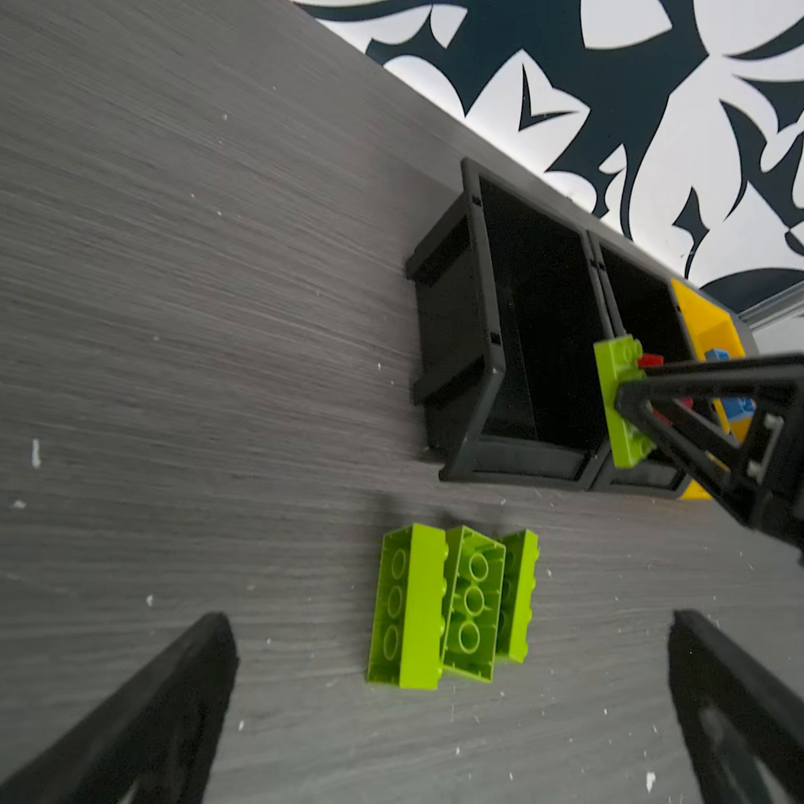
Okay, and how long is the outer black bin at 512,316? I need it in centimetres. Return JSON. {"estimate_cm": 18.3}
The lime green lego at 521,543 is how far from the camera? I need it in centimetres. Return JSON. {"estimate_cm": 25.5}
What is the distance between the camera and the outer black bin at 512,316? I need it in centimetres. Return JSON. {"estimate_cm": 37.2}
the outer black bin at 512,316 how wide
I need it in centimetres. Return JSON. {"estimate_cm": 12.6}
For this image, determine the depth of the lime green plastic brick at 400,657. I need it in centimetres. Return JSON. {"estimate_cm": 19.0}
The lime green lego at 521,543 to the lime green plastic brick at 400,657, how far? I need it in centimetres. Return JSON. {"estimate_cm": 9.3}
